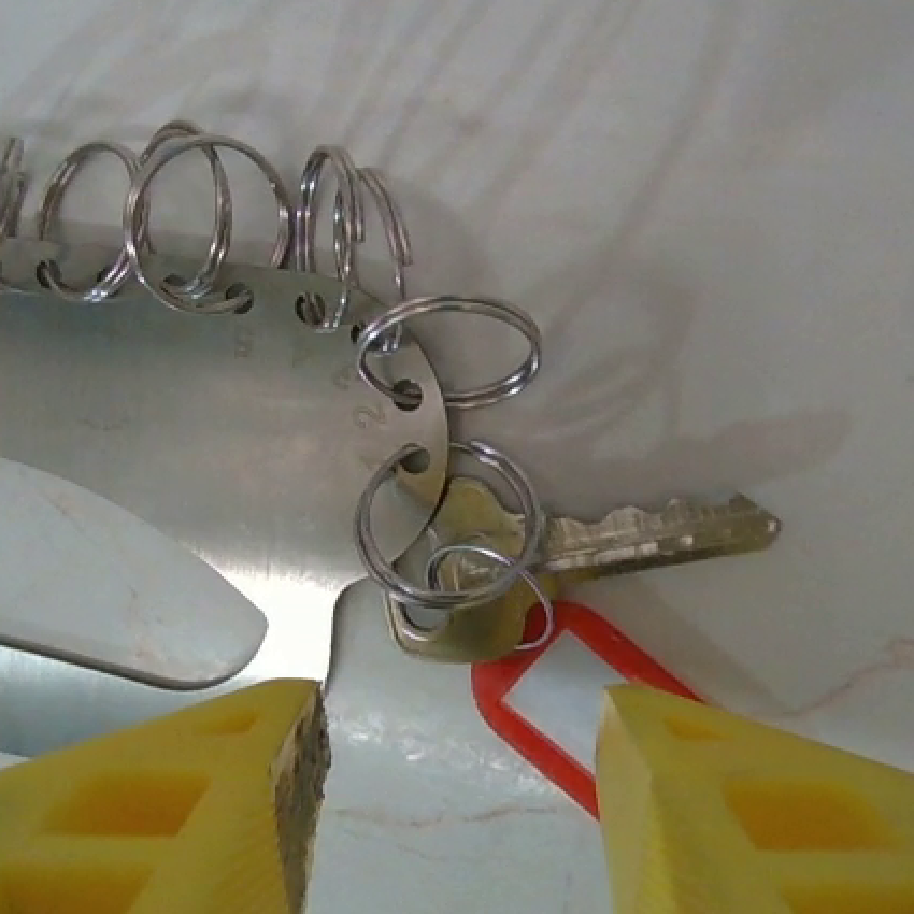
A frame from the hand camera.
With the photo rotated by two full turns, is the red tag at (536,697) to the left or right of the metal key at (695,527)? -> left
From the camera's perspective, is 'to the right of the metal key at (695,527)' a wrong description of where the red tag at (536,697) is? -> yes
